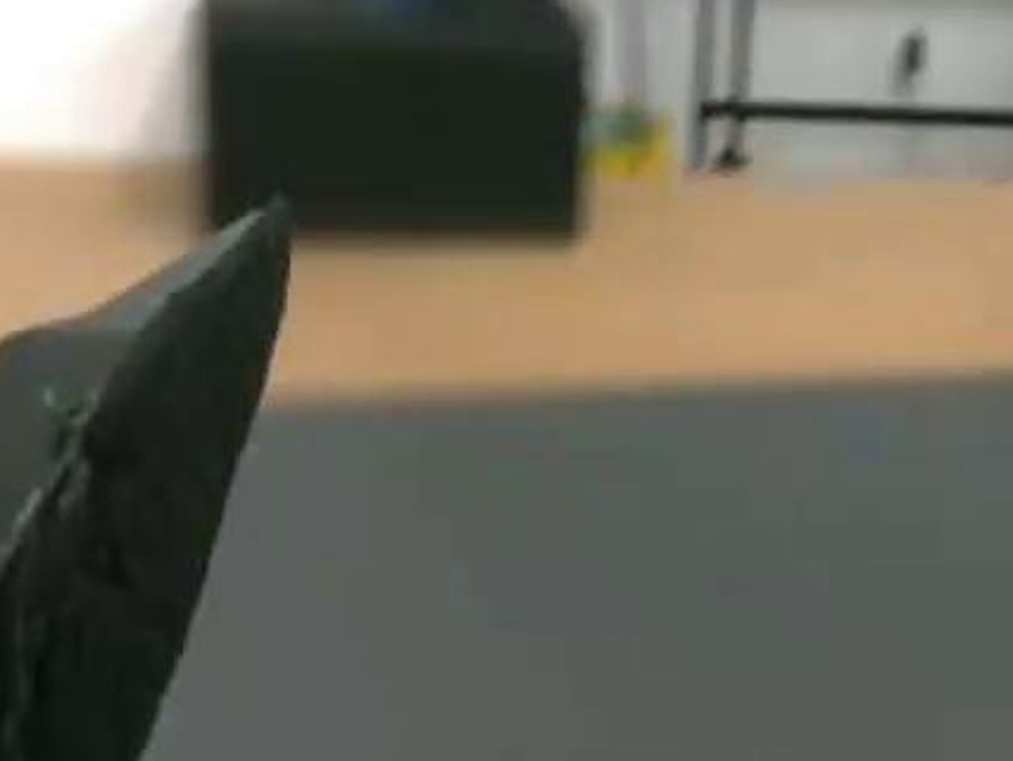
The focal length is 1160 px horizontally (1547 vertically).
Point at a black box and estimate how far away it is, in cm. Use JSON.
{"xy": [405, 98], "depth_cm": 60.1}
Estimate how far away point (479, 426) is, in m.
0.45
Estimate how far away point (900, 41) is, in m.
3.21
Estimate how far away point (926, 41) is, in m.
3.23
